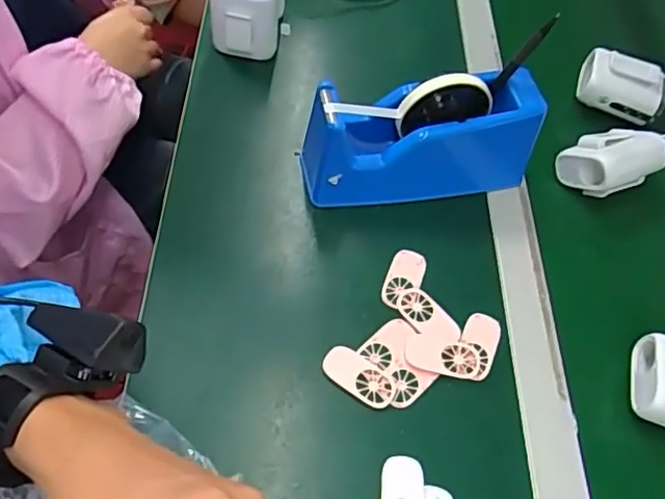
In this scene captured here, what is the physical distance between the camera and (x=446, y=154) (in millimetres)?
524

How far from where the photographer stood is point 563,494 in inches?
17.05

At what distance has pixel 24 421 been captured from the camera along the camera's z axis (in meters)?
0.29

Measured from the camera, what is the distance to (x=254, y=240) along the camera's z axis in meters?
0.52

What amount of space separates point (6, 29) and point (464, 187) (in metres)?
0.47

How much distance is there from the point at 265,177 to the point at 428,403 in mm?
250

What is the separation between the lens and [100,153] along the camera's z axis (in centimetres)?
61.6

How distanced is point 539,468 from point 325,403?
16.2cm

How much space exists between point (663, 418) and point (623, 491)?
0.07 metres

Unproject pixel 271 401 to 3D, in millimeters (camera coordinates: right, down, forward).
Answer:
(-45, 113, 448)

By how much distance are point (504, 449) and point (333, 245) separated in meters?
0.21

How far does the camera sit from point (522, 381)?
47.2 cm

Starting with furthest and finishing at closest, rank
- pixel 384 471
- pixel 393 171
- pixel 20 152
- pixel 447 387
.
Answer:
pixel 20 152, pixel 393 171, pixel 447 387, pixel 384 471

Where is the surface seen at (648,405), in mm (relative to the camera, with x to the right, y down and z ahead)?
(235, 116, 448)

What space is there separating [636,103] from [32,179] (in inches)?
24.23

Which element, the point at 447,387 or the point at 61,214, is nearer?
the point at 447,387

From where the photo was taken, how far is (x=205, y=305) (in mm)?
488

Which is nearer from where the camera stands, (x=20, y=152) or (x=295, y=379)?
(x=295, y=379)

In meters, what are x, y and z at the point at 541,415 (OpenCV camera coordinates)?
(0.159, 0.126, 0.459)

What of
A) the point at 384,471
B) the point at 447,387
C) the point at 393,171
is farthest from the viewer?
the point at 393,171

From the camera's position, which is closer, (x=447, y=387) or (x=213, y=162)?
(x=447, y=387)

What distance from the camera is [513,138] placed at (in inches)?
20.58

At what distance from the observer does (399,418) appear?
0.45 metres
